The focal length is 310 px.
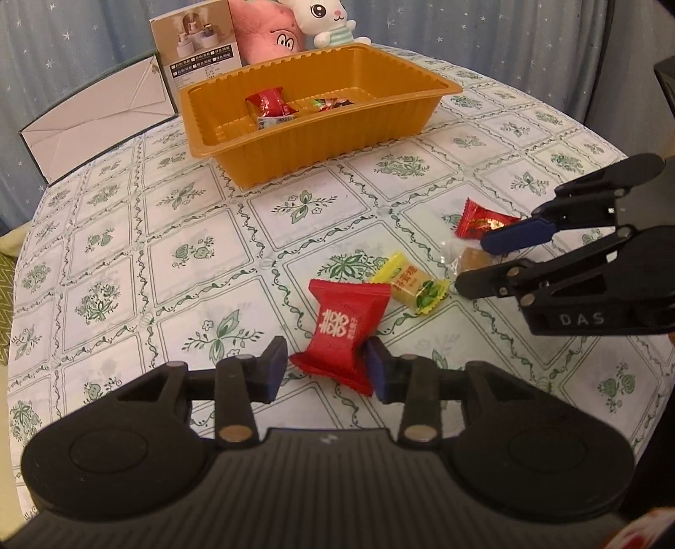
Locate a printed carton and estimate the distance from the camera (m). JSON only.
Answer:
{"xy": [198, 46], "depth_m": 0.387}

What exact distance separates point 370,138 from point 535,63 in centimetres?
107.3

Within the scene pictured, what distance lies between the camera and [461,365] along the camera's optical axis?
0.529 feet

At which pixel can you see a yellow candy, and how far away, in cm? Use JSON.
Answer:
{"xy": [411, 285], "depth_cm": 18.5}

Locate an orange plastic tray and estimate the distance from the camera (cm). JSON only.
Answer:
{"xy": [295, 143], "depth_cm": 25.3}

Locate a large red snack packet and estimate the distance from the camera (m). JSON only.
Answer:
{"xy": [344, 327], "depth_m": 0.151}

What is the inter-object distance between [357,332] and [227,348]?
0.085 m

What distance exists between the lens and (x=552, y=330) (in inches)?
4.11

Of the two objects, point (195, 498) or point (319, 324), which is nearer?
point (195, 498)

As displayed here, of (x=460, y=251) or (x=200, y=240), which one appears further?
(x=200, y=240)

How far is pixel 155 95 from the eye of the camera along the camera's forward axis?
1.284ft

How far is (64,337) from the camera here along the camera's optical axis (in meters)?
0.190

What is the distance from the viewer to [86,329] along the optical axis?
0.195 metres

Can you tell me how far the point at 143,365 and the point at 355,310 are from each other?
0.474ft

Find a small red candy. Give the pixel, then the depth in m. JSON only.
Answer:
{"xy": [483, 219], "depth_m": 0.212}

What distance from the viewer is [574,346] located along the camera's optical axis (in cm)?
15.4

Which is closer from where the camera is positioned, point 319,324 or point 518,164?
point 319,324

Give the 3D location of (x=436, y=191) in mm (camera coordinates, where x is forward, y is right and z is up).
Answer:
(254, 93, 65)

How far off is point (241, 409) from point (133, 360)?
15.8cm

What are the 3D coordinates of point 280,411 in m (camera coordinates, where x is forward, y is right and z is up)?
(0.156, -0.026, -0.077)

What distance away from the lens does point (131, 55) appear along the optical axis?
0.566 metres

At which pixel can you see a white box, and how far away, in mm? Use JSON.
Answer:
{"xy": [96, 127], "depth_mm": 367}

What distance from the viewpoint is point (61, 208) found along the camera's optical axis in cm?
31.2
